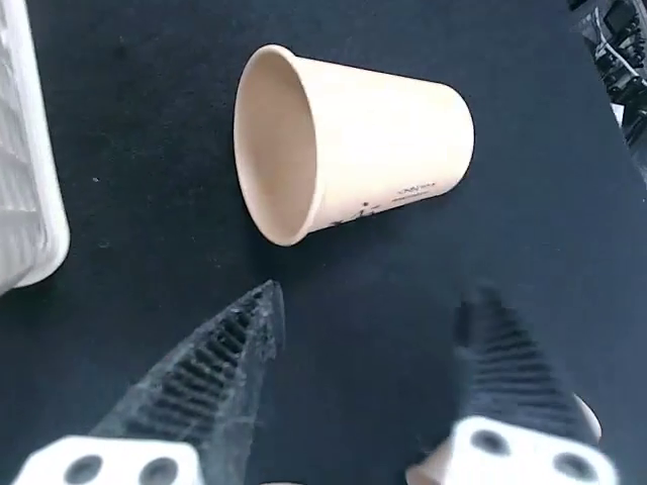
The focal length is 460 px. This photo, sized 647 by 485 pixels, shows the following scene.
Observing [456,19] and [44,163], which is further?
[456,19]

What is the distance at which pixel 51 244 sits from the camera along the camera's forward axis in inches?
6.98

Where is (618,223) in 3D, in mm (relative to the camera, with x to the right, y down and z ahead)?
(201, -8, 309)

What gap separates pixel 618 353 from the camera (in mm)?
315

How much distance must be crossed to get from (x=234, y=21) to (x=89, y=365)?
162 mm

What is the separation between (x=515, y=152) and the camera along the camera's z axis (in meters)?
0.273

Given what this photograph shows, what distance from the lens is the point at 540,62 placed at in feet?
0.907

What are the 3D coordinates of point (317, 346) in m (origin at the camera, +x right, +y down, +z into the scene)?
(0.000, 0.057, 0.236)

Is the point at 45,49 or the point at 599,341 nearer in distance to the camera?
the point at 45,49

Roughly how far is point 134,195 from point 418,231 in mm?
144

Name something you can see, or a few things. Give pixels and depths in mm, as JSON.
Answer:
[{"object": "basket wall", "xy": [25, 153], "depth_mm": 175}]

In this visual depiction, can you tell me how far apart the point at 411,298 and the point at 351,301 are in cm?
3.6

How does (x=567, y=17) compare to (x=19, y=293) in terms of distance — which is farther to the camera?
(x=567, y=17)

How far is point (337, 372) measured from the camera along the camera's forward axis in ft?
0.791

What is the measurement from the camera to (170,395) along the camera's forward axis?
3.61 inches

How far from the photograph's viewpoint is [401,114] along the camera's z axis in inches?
6.78

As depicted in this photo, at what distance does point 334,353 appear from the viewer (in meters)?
0.239

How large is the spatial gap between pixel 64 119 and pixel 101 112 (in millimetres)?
14
